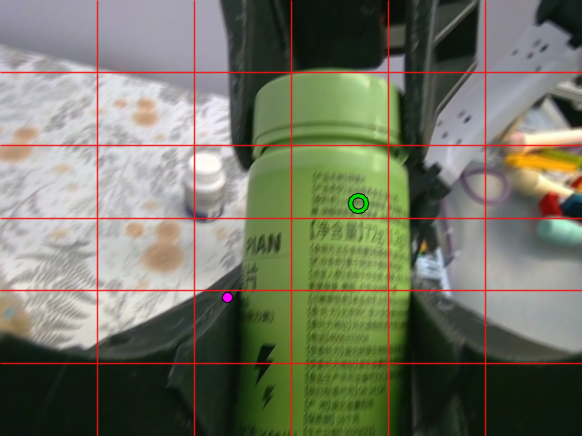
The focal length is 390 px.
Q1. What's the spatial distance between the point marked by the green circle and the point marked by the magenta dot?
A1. 4.3 cm

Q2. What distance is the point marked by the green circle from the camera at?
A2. 9.6 cm

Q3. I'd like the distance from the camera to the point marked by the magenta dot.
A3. 10.7 cm

